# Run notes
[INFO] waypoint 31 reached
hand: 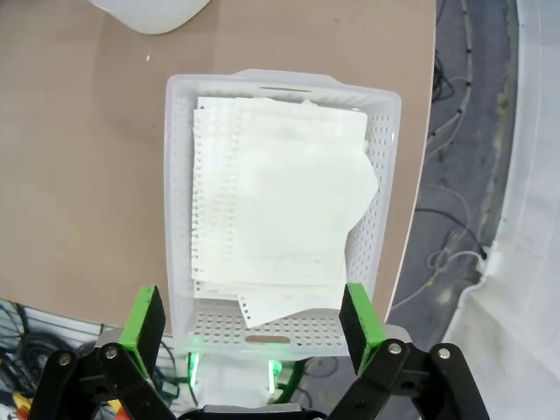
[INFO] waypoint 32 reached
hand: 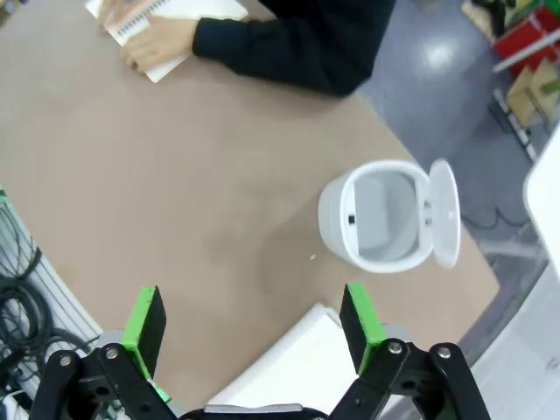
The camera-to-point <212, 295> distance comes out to 48.2 cm.
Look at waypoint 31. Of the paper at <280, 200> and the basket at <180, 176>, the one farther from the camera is the paper.
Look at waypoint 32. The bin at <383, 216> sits 48.0 cm from the camera.
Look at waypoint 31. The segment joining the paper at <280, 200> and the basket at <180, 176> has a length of 11.2 cm.
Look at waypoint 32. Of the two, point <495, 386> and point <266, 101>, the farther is point <495, 386>.
